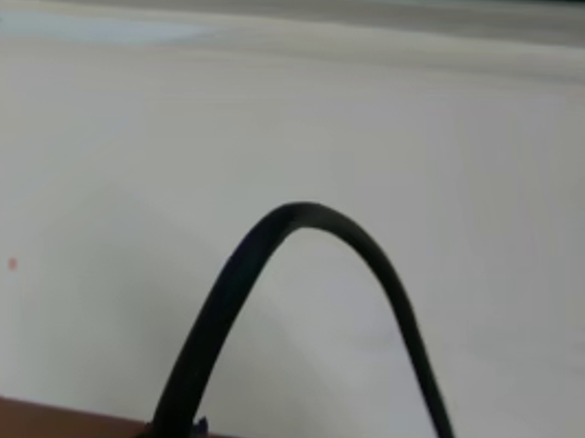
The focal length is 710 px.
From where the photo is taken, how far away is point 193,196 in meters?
0.464

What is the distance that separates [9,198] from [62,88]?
0.099 m

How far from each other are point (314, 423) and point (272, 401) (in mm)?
40

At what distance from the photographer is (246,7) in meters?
0.407

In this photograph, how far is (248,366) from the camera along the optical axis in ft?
1.833

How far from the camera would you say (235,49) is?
16.08 inches

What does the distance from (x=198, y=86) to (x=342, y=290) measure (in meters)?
0.178

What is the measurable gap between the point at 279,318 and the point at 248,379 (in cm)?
7.3

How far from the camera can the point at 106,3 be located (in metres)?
0.402

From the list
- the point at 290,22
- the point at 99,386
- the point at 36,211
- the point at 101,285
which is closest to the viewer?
the point at 290,22

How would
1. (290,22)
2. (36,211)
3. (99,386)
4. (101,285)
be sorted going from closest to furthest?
(290,22) < (36,211) < (101,285) < (99,386)

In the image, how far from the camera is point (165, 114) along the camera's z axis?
0.431 meters

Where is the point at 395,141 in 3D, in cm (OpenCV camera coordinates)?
(5.7, -4.5, 43.7)

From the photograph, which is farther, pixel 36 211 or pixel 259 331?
pixel 259 331

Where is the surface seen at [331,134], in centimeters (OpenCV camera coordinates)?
(2.1, -5.0, 43.5)

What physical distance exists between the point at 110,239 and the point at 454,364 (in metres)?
0.263

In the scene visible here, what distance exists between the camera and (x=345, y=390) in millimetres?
567

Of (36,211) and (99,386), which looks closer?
(36,211)

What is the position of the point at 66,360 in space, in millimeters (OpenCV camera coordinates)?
(-187, 118, 567)

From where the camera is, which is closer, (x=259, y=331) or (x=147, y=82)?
(x=147, y=82)

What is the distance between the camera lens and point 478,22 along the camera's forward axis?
419 mm

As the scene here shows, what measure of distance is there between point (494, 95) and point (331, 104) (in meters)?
0.087

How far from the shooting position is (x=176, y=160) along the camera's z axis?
17.70 inches
